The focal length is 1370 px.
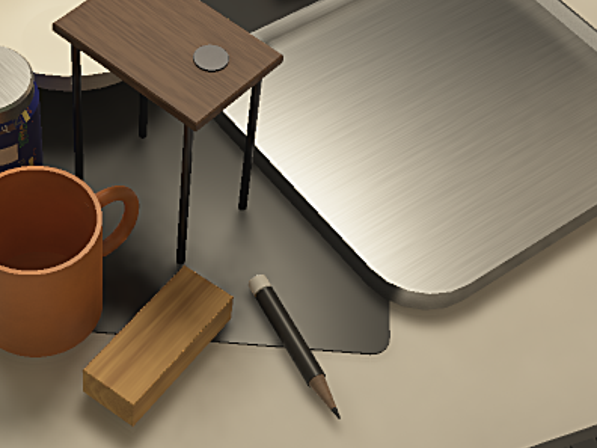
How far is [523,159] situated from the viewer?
1.038 m

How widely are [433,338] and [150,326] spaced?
0.195 m

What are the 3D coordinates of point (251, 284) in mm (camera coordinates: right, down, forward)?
(-32, 41, 933)

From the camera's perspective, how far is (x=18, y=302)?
842mm

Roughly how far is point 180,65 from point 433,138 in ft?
0.870

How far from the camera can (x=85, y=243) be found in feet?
2.985

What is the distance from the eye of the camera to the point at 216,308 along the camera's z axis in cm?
89.7

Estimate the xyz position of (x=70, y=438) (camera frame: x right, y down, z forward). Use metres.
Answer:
(-0.143, 0.134, 0.861)

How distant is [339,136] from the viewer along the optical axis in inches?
40.64

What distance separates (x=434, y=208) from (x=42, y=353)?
302 mm

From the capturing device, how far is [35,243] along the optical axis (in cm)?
93.0

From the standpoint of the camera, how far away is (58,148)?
1.000 meters

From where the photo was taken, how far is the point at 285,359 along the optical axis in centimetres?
91.3
